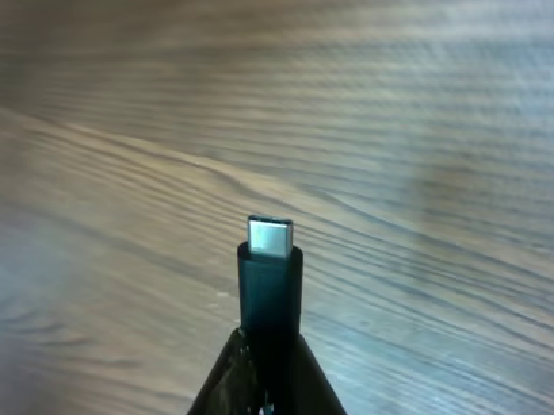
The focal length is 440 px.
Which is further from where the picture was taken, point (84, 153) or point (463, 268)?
point (84, 153)

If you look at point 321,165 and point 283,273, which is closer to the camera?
point 283,273

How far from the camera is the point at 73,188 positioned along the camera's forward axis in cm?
32.5

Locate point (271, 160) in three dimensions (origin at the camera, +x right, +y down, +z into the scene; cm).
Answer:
(-0.3, -2.8, 25.7)

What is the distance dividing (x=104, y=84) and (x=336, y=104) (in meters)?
0.164

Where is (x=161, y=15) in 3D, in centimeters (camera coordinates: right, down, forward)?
(-7.1, -12.0, 26.9)

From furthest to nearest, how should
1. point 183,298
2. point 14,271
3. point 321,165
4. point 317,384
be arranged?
point 14,271
point 183,298
point 321,165
point 317,384

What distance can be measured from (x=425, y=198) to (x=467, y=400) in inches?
4.40

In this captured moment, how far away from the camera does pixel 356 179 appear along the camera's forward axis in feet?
0.782

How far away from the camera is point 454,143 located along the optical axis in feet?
0.706

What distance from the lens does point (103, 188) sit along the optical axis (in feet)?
1.028

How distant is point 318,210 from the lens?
0.822ft

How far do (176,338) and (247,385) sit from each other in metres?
0.259

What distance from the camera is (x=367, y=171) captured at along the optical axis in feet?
0.771

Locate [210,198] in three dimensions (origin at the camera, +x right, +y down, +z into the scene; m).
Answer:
(-0.042, -0.006, 0.278)

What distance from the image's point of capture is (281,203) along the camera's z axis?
259 mm

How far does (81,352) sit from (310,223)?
0.229m

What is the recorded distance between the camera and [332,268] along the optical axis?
0.254 m

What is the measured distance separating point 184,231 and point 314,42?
144 mm

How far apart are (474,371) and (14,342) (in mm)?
371

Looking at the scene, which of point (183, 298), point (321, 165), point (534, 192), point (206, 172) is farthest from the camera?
point (183, 298)

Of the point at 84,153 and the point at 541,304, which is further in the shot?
the point at 84,153

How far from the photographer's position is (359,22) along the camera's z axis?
22.2 centimetres
